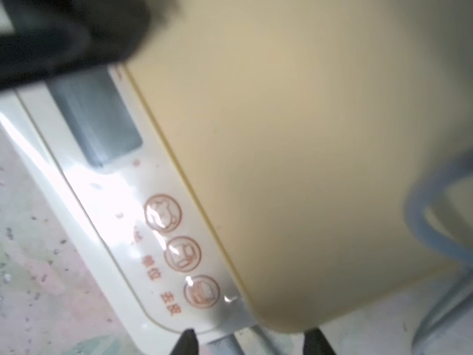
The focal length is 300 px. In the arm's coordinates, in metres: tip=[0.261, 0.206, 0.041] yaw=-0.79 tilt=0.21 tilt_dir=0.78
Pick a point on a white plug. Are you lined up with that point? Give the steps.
White plug: at (228, 352)
Going straight down, the gripper lands at: (245, 291)
Offset right in the image ~ -0.007 m
Offset up in the image ~ -0.034 m
Image right, in the arm's axes = (cos(yaw), sin(yaw)) = (cos(-0.79), sin(-0.79)) = (0.704, -0.710)
Image up, in the arm's axes = (-sin(yaw), cos(yaw)) = (0.710, 0.704)
Move = offset right * image right + offset up * image up = -0.007 * (0.704, -0.710) + (-0.034) * (0.710, 0.704) = (-0.029, -0.019) m
New position = tip + move = (0.261, 0.206) + (-0.029, -0.019) = (0.232, 0.187) m
Length of the move = sqrt((-0.029)**2 + (-0.019)**2) = 0.035 m
Lined up (within 0.02 m)? 0.035 >= 0.02, so no
